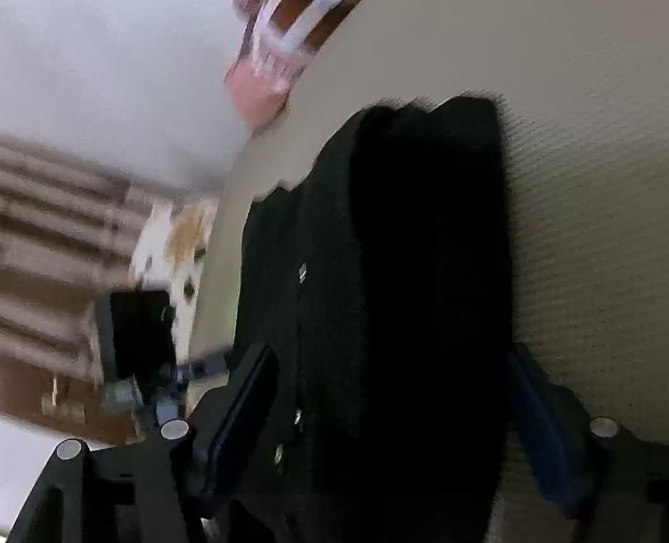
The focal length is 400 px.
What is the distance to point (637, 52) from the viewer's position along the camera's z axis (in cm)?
7.9

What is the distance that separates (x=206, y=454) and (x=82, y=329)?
4.185ft

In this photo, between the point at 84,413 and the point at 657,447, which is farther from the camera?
the point at 84,413

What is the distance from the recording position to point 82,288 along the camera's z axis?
1090 millimetres

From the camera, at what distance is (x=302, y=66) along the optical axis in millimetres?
457

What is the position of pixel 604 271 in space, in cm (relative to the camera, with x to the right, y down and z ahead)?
(7.1, 0.1, 8.6)

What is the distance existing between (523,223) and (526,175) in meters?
0.017

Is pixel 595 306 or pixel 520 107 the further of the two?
pixel 520 107

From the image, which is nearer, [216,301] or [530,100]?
[530,100]

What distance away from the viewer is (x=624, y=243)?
0.082 m

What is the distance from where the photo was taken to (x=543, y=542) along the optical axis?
0.079 metres

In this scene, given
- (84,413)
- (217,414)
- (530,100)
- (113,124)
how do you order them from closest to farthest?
1. (217,414)
2. (530,100)
3. (113,124)
4. (84,413)

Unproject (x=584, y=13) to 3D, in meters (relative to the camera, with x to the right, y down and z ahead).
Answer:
(0.090, -0.095, 0.098)

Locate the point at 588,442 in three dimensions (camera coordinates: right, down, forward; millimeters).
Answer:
(50, 37, 62)

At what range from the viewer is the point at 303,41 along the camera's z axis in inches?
16.19

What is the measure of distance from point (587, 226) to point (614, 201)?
0.037 feet

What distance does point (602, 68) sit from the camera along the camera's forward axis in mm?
92

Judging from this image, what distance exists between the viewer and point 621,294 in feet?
0.263

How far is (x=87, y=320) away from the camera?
108.3cm

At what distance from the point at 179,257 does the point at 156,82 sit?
0.408 metres

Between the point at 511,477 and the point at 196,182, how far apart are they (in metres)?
1.187

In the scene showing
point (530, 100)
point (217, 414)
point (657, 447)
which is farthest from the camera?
point (530, 100)

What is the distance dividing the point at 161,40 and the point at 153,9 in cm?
7.6
